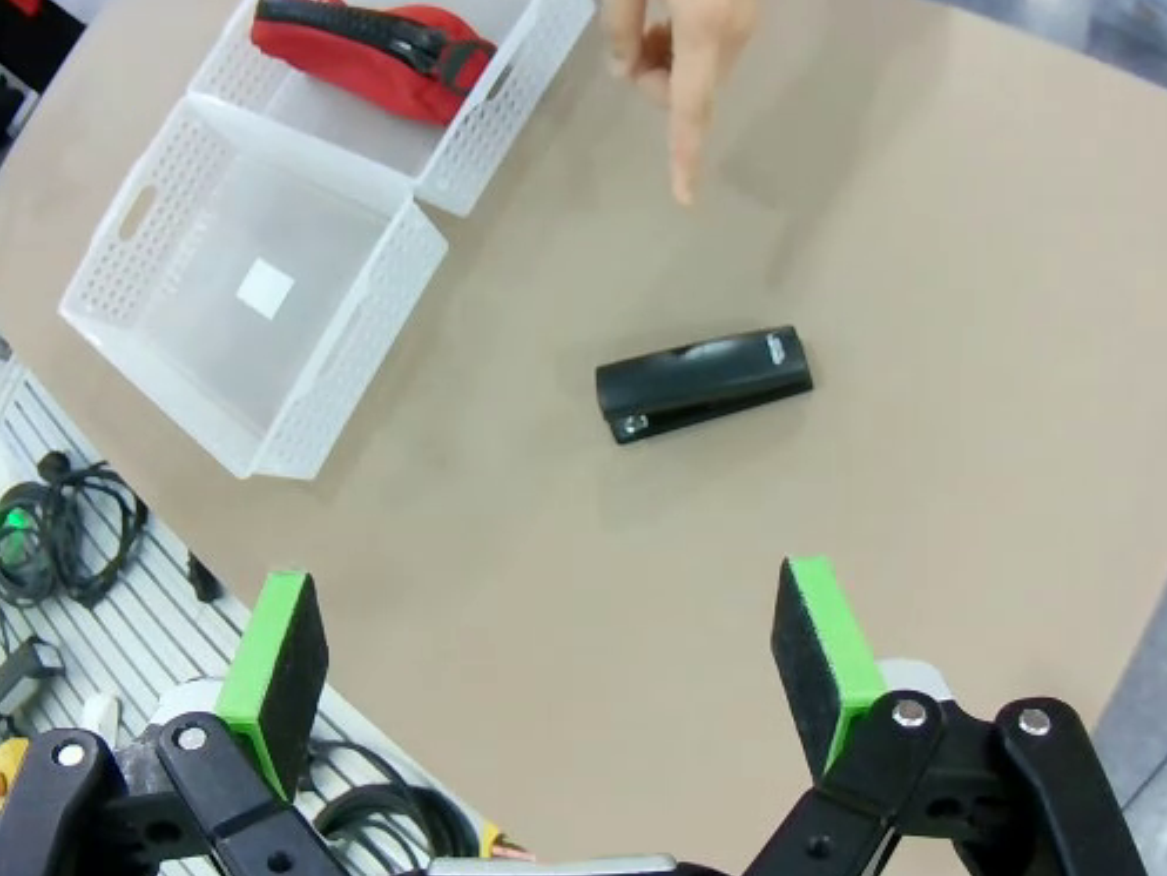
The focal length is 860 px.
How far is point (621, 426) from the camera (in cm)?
49.0
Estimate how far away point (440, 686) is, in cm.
49.3
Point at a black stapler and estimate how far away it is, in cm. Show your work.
Position in the image: (705, 383)
Opposite edges: (599, 409), (804, 350)
Size in pixels = √((804 - 599)² + (409 - 350)²) = 213 px
Physical size ≈ 11.5 cm
Distance = focal length × physical size / size in pixels = 860 × 11.5 / 213 = 46.4 cm
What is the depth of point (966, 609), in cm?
39.4
